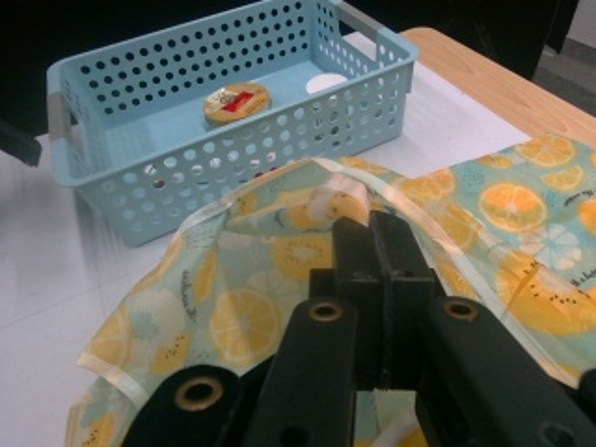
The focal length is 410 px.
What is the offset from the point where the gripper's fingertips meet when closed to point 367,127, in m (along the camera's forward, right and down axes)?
(0.243, 0.044, -0.091)

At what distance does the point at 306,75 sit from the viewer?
482 mm

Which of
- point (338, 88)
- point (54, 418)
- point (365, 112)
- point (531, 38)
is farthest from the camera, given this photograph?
point (531, 38)

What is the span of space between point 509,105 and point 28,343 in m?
0.492

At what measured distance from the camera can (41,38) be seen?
0.704m

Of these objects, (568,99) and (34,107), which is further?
(568,99)

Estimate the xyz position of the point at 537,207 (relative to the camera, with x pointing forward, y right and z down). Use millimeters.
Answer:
(303, 188, -12)

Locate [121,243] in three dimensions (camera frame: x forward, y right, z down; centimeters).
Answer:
(35.4, -14.7, 1.7)

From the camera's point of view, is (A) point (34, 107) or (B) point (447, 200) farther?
(A) point (34, 107)

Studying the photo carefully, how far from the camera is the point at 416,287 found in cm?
7.8

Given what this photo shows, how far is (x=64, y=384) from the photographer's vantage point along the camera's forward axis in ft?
0.911

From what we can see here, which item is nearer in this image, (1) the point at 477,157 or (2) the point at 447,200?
(2) the point at 447,200

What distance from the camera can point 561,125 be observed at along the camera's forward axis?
1.298 ft

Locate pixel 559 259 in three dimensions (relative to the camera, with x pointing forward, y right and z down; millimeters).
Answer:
(272, 186, 26)

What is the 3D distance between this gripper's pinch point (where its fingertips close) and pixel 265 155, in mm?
231

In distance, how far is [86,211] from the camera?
1.274ft

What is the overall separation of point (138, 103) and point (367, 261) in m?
0.442

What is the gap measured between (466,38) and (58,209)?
1435 mm

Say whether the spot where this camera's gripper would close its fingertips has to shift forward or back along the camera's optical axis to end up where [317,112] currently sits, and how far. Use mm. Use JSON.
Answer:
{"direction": "forward", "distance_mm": 208}

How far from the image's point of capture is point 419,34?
55.6 cm

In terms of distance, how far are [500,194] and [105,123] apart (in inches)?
16.04

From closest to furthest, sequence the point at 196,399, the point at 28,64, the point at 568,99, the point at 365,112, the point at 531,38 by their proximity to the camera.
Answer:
1. the point at 196,399
2. the point at 365,112
3. the point at 28,64
4. the point at 531,38
5. the point at 568,99

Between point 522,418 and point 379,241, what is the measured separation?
5.2 cm

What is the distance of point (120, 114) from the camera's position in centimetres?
45.7

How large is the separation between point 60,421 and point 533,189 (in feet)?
1.230

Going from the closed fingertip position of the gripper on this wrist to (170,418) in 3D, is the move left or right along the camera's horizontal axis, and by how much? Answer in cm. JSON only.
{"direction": "left", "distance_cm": 3.5}

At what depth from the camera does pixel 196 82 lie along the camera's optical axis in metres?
0.467
